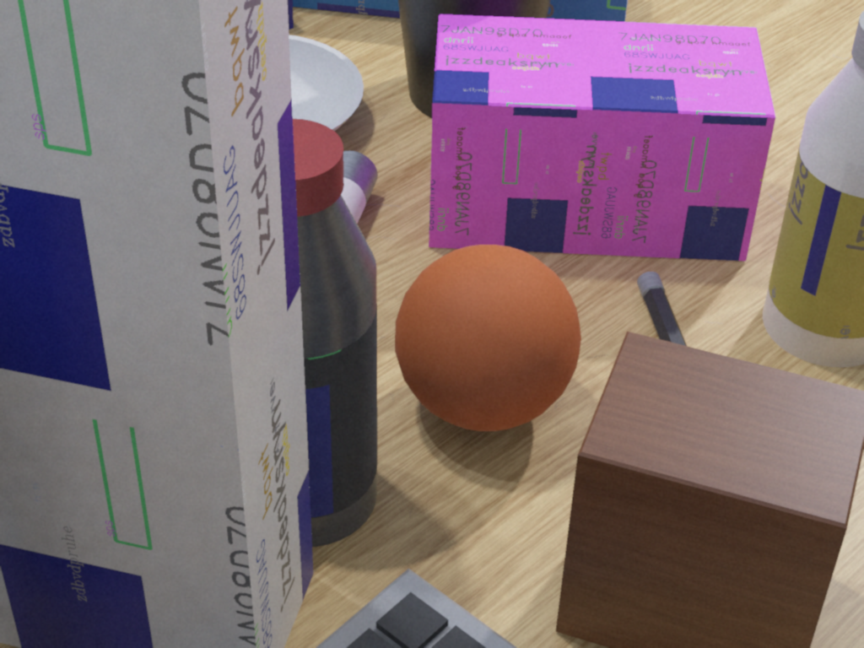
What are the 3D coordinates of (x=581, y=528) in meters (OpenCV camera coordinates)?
(0.045, 0.061, 0.465)

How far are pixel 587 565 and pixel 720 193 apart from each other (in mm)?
203

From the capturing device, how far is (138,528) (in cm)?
43.5

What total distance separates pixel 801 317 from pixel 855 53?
10.7 cm

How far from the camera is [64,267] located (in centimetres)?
37.3

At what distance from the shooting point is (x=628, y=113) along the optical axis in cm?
59.6

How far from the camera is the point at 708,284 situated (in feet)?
2.073

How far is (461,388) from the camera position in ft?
1.735

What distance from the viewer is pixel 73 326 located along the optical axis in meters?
0.386

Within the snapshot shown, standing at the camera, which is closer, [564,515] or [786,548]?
[786,548]

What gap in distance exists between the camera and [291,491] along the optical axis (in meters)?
0.465

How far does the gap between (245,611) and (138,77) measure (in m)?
0.180

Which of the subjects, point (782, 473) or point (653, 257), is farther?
point (653, 257)

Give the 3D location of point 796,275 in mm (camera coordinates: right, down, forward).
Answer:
(136, -18, 580)

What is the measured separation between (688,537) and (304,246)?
0.140 meters

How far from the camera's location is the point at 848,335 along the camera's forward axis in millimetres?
586

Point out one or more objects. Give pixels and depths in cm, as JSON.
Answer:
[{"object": "block", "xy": [708, 502], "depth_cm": 43.9}, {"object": "ball", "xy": [488, 337], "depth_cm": 52.2}]

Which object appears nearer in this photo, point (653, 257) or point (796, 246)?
point (796, 246)
